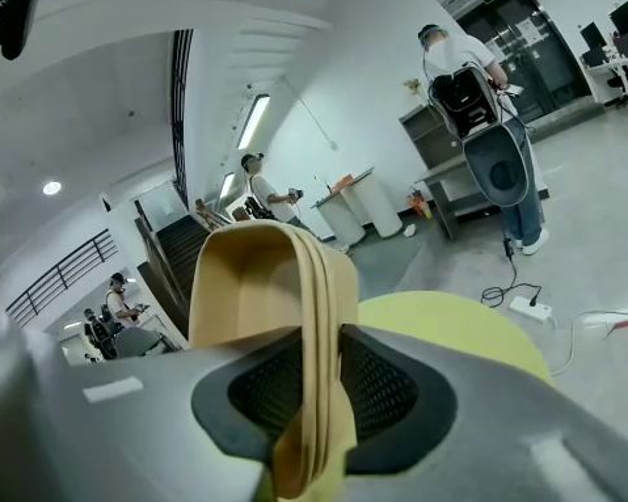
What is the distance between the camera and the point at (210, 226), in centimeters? Somewhere near 229 cm.
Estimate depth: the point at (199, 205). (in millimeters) Around 2255 mm.
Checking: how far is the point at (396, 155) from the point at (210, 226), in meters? Approximately 2.18 m.
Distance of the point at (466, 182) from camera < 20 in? Nope.
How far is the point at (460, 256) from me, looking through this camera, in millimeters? 806 mm, roughly.
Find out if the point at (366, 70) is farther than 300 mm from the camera Yep.
